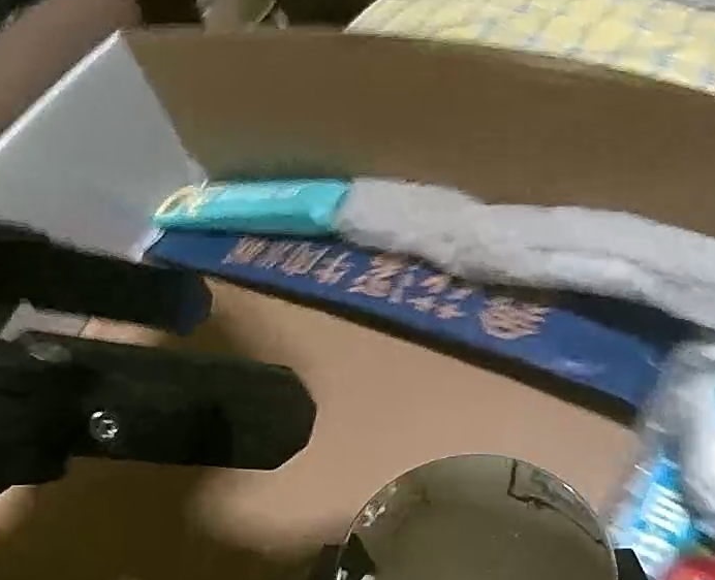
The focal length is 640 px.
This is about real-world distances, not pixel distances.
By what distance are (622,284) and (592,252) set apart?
0.015 metres

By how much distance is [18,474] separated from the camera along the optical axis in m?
0.076

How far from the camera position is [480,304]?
0.765ft

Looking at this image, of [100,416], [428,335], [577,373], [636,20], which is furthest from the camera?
[636,20]

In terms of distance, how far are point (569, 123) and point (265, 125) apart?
0.148 m

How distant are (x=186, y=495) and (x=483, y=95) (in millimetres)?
191

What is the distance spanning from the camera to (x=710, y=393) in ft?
0.460

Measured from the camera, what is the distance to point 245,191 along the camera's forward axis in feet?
1.025

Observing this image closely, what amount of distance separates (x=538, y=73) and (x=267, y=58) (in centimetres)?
11.9

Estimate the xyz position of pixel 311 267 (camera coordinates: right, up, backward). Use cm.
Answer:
(-2.0, 1.0, -27.7)

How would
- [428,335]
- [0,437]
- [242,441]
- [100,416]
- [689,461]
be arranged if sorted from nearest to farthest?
[0,437]
[100,416]
[242,441]
[689,461]
[428,335]

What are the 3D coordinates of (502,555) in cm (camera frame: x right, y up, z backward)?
(2.4, -4.5, -10.0)

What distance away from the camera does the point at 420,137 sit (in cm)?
23.9

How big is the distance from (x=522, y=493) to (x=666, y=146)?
0.127 metres

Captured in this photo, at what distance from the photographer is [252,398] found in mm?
114

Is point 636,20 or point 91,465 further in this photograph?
point 636,20

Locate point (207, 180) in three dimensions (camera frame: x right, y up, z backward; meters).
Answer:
(-0.088, 0.065, -0.362)

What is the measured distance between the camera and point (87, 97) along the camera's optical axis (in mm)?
290

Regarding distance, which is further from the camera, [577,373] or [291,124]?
[291,124]

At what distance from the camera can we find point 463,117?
219 mm

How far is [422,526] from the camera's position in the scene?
4.14 inches

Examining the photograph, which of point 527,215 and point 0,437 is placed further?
point 527,215

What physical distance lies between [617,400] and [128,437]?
159 mm
